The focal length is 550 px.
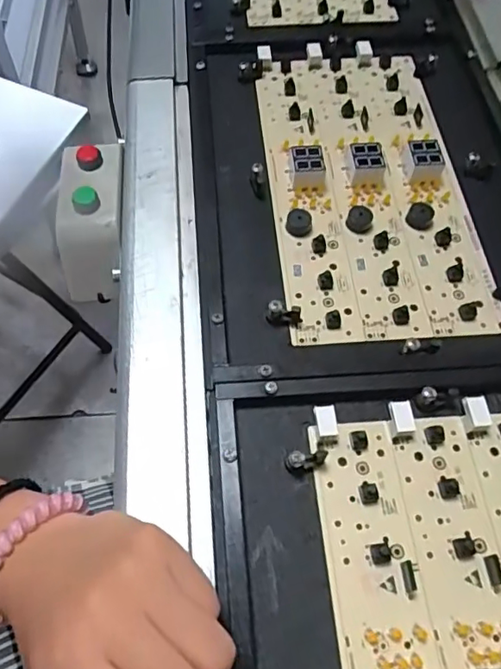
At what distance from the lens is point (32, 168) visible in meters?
0.735

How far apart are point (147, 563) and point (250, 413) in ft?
0.364

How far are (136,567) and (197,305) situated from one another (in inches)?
6.59

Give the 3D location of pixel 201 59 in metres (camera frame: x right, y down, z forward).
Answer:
(-0.041, -0.227, 0.443)

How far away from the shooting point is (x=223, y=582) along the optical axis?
27.0 cm

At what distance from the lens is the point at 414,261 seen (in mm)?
362

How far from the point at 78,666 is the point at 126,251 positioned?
0.235 metres

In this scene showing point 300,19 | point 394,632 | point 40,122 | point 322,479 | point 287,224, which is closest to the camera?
point 394,632

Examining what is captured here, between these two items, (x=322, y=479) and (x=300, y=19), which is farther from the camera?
(x=300, y=19)

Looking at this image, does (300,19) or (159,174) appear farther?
(300,19)

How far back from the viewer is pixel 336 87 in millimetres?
437

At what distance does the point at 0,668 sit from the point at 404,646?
0.309m

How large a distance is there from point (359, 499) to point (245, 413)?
7.3cm

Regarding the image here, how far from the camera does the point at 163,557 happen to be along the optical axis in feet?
0.732

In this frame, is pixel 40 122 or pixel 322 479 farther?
pixel 40 122

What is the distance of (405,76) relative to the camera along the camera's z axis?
0.447 metres

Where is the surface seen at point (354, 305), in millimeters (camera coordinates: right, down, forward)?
(64, -18, 345)

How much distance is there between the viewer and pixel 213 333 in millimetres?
321

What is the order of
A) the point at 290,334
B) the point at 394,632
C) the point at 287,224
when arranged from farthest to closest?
the point at 287,224 > the point at 290,334 > the point at 394,632

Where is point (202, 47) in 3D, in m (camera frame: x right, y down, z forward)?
(-0.041, -0.241, 0.451)

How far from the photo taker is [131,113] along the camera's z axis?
41.5cm

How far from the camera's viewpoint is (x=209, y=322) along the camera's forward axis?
32.4 cm

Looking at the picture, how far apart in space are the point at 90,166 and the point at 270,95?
160 millimetres
